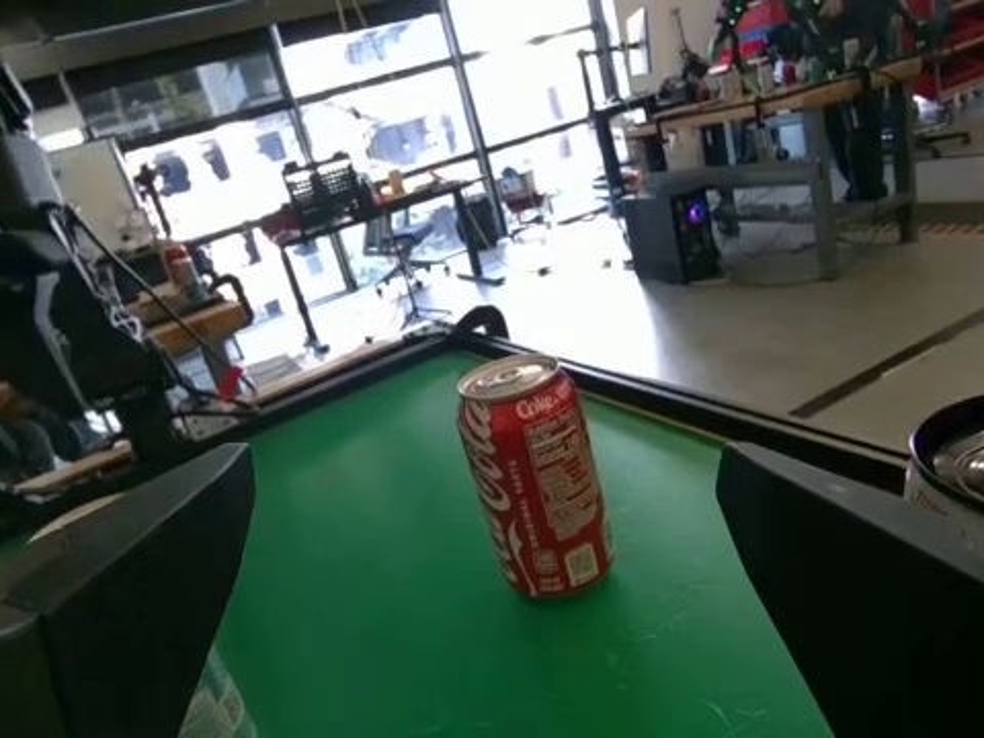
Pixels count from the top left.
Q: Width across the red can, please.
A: 2.3 inches
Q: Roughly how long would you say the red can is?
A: 4.9 inches
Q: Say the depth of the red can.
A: 12.6 inches
